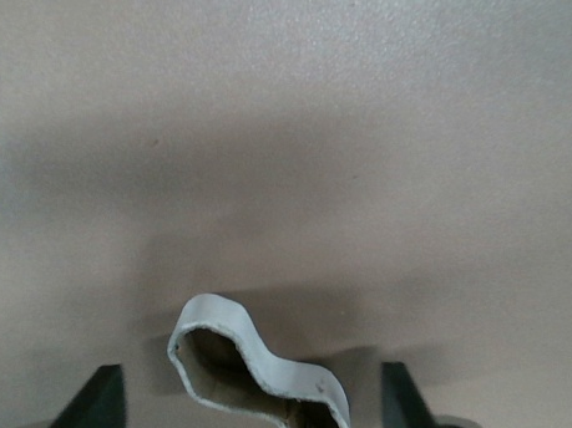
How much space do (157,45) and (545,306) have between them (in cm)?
14.4

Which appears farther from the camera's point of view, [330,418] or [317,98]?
[330,418]

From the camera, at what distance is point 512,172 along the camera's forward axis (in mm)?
144

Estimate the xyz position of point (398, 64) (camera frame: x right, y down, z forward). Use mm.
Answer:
(32, -43, 135)

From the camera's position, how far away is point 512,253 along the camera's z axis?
151mm

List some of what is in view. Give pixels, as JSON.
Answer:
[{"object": "beige looped band", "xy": [261, 380]}]

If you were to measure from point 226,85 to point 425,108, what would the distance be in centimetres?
5.8

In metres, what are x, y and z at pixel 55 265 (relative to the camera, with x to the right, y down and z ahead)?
(-0.072, 0.016, 0.150)

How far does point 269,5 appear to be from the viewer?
0.13 metres

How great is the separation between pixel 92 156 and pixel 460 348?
13.1 centimetres

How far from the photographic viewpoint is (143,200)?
0.14 metres

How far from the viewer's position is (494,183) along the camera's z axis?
5.71 inches

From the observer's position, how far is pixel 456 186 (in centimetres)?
14.5

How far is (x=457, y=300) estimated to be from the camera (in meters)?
0.15

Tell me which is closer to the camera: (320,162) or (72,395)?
(320,162)

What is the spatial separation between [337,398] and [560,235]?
0.09m

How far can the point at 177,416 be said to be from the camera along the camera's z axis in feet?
0.54
